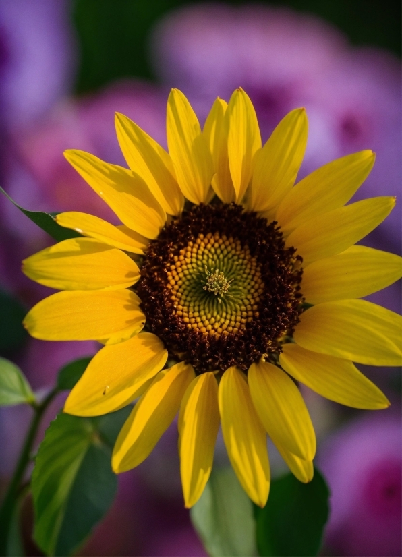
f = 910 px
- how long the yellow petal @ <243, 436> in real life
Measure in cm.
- 4.1 centimetres.
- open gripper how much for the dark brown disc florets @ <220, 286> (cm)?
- 5.4 centimetres.
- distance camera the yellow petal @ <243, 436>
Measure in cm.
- 26.5 centimetres.
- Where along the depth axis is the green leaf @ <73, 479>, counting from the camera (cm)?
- 29.7 centimetres.
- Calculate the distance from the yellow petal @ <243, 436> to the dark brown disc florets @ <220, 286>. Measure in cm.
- 5.6 centimetres.
